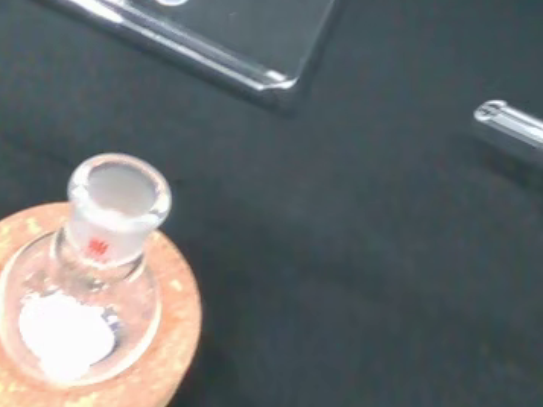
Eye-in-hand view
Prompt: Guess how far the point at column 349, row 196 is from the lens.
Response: About 0.382 m.

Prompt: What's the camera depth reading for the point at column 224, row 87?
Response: About 0.391 m.

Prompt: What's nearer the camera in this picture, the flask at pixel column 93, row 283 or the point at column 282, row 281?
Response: The flask at pixel column 93, row 283.

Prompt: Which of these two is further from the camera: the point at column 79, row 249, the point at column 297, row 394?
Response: The point at column 297, row 394.

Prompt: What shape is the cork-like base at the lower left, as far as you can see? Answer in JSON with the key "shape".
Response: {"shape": "round"}

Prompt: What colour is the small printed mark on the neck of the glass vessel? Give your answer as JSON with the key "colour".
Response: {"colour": "red"}

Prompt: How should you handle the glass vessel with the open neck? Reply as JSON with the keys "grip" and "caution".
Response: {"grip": "close gently around the neck and keep it upright", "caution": "it is breakable and has something white inside that could spill"}

